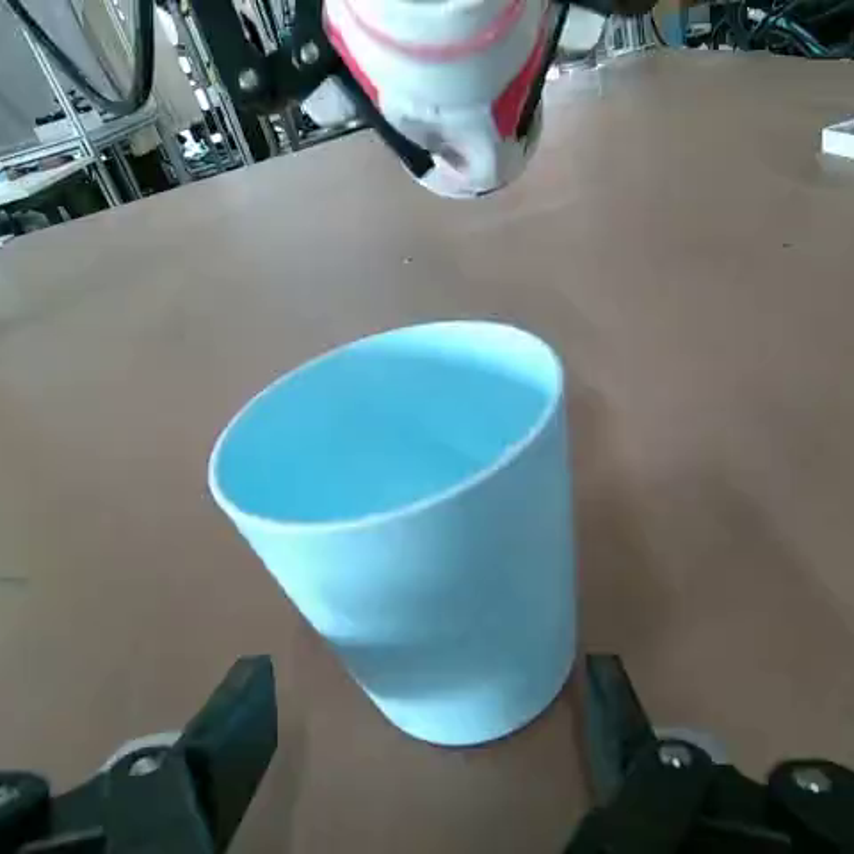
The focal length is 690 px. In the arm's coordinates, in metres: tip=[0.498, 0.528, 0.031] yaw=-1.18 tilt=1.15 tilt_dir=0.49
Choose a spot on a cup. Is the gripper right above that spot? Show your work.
Cup: pixel (415, 532)
Spot straight below the gripper: (453, 717)
Error right in the picture ≈ 0.011 m (measured parallel to the ground, though from here the point appears left of the landing spot)
Error up in the picture ≈ -0.014 m (measured parallel to the ground, though from here the point appears above the landing spot)
Picture right, in the arm's axes = (cos(yaw), sin(yaw)) = (cos(-1.18), sin(-1.18)) = (0.381, -0.925)
Picture up, in the arm's axes = (-sin(yaw), cos(yaw)) = (0.925, 0.381)
Move = error right × picture right + error up × picture up = 0.011 × (0.381, -0.925) + (-0.014) × (0.925, 0.381) = (-0.009, -0.016) m
Target = tip + move = (0.498, 0.528) + (-0.009, -0.016) = (0.489, 0.512) m
Length of the move = √((-0.009)² + (-0.016)²) = 0.018 m
Lined up (within 0.02 m)? 0.018 < 0.02, so yes
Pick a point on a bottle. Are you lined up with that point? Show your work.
Bottle: pixel (443, 80)
Spot straight below the gripper: (453, 717)
Error right in the picture ≈ 0.026 m
Error up in the picture ≈ 0.111 m
Picture right, in the arm's axes = (cos(yaw), sin(yaw)) = (cos(-1.18), sin(-1.18)) = (0.381, -0.925)
Picture up, in the arm's axes = (-sin(yaw), cos(yaw)) = (0.925, 0.381)
Move = error right × picture right + error up × picture up = 0.026 × (0.381, -0.925) + 0.111 × (0.925, 0.381) = (0.113, 0.018) m
Target = tip + move = (0.498, 0.528) + (0.113, 0.018) = (0.611, 0.546) m
Length of the move = √(0.113² + 0.018²) = 0.114 m
Lined up (within 0.02 m)? 0.114 ≥ 0.02, so no
